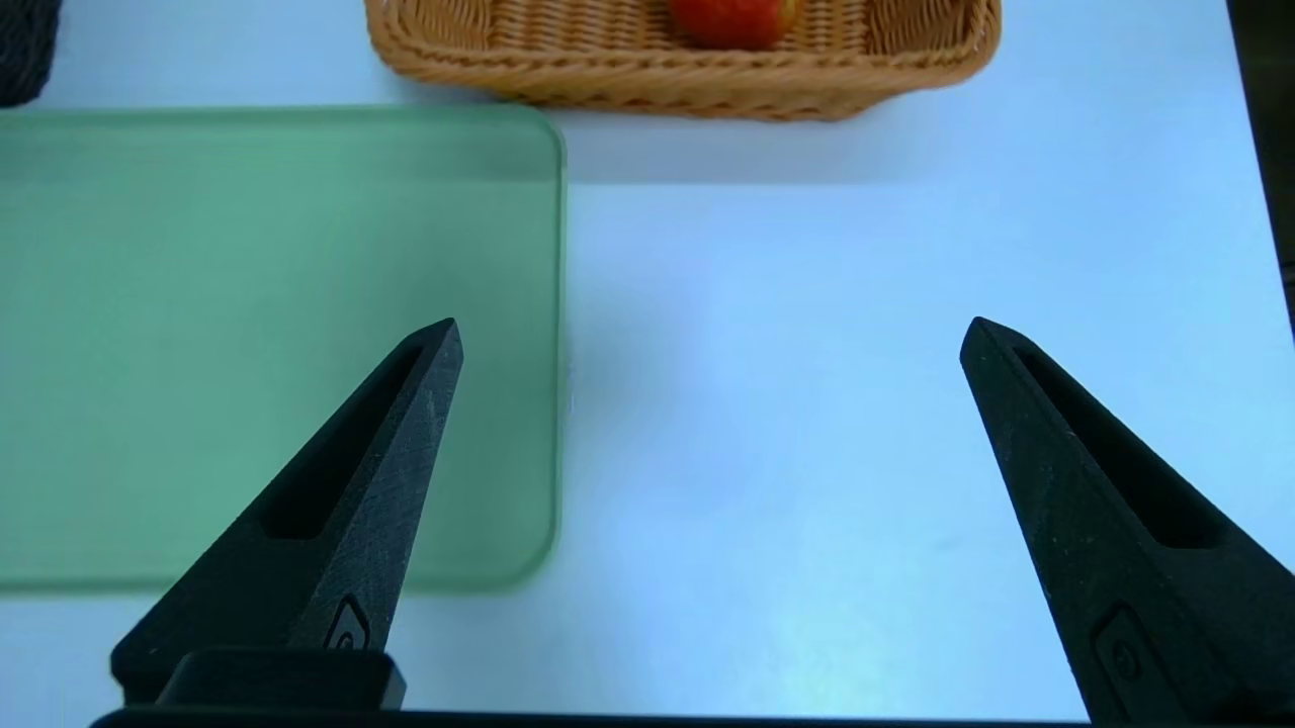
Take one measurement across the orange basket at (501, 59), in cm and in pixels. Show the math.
True span ~ 27.8 cm
Edge pixels: (382, 60), (988, 60)
Span in pixels = 988 - 382 = 606 px
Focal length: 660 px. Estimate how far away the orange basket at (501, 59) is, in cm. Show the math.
Distance from the camera = focal length * true span / span in pixels = 660 * 27.8 / 606 = 30.3 cm
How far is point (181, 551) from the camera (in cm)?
33.8
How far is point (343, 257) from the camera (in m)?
0.368
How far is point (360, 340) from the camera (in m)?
0.359
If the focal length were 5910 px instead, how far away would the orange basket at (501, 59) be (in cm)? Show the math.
Distance from the camera = focal length * true span / span in pixels = 5910 * 27.8 / 606 = 271.1 cm
